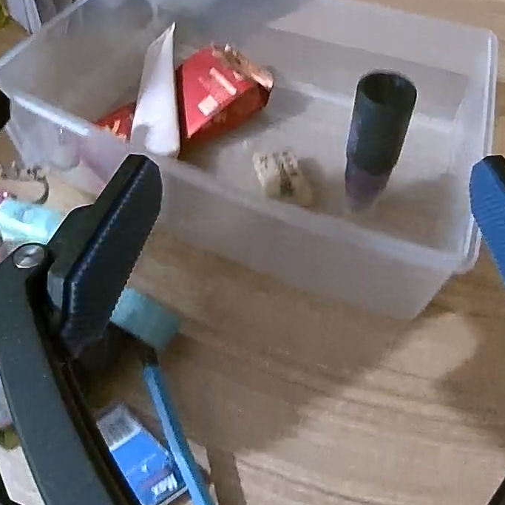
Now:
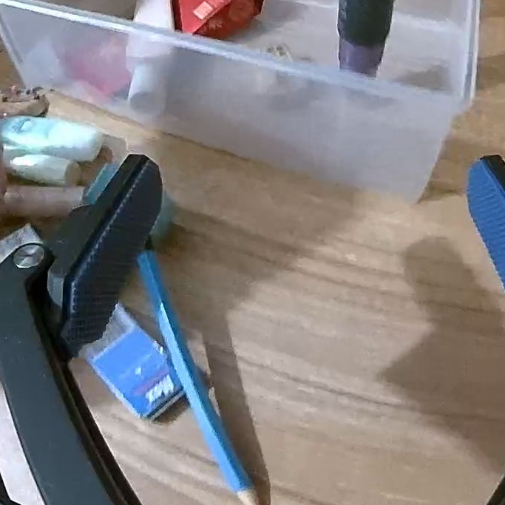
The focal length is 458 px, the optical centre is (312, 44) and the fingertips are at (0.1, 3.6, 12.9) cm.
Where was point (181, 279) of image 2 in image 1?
[182, 385]
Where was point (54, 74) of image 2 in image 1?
[54, 156]
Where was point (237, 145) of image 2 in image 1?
[239, 253]
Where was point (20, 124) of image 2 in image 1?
[21, 212]
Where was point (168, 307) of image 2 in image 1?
[170, 410]
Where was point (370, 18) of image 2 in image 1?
[380, 153]
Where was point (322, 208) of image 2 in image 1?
[320, 324]
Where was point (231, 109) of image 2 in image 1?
[233, 219]
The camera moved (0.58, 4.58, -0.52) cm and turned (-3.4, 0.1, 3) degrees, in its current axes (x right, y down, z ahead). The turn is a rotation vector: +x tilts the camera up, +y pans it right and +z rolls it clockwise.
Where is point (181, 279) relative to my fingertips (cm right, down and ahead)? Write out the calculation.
Same point in image 1: (182, 385)
Lens distortion: too large to triangulate
Depth ≈ 17.2 cm
Right of the camera ≈ -5.6 cm
Down from the camera ≈ 10.1 cm
Offset = (right, down, depth) - fingertips = (-5.6, 10.1, 17.2) - (0.1, 3.6, 12.9) = (-5.7, 6.5, 4.3) cm
Would closing now pinch that exact spot? no
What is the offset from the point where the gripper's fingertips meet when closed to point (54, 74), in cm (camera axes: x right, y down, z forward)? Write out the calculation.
Same point in image 1: (54, 156)
Lens distortion: too large to triangulate
Depth ≈ 24.3 cm
Right of the camera ≈ -15.5 cm
Down from the camera ≈ 1.8 cm
Offset = (right, down, depth) - fingertips = (-15.5, 1.8, 24.3) - (0.1, 3.6, 12.9) = (-15.6, -1.8, 11.4) cm
Would closing now pinch that exact spot? no
